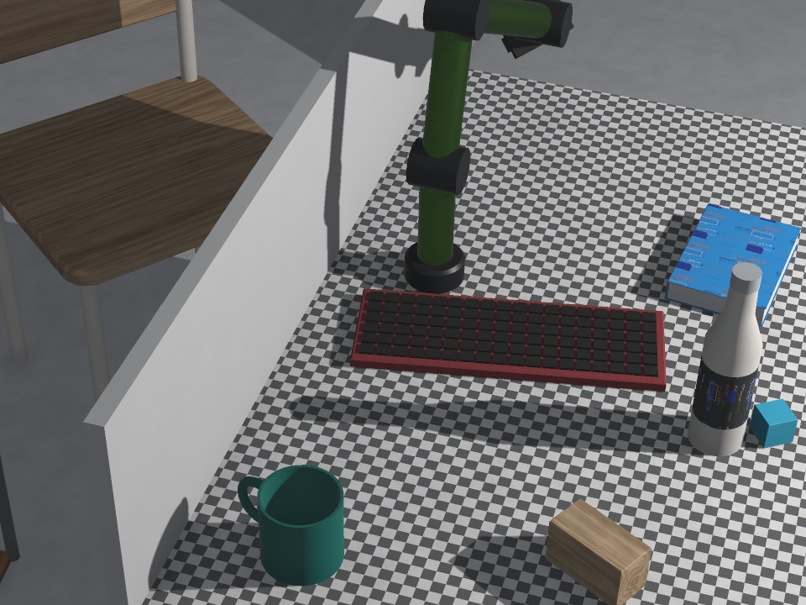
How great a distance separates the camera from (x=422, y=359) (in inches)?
73.09

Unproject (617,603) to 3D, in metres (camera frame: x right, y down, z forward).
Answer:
(0.209, 0.293, 1.590)

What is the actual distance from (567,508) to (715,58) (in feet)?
7.790

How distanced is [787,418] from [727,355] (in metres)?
0.137

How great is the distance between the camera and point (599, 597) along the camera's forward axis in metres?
1.606

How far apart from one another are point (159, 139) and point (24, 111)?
1004 millimetres

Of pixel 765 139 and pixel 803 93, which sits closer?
pixel 765 139

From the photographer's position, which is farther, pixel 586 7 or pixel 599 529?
pixel 586 7

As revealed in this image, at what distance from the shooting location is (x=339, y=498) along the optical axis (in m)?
1.610

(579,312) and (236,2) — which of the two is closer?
(579,312)

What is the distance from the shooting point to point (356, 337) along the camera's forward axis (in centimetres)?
188.4

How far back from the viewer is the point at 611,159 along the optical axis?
7.215ft

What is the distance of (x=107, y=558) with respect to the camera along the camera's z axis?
1.520 m

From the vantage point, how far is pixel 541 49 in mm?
3811

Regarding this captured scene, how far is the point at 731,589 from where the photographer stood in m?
1.619

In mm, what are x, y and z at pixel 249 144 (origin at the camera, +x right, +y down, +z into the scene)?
(-251, -259, 2668)

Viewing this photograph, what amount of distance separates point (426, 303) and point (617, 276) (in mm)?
250
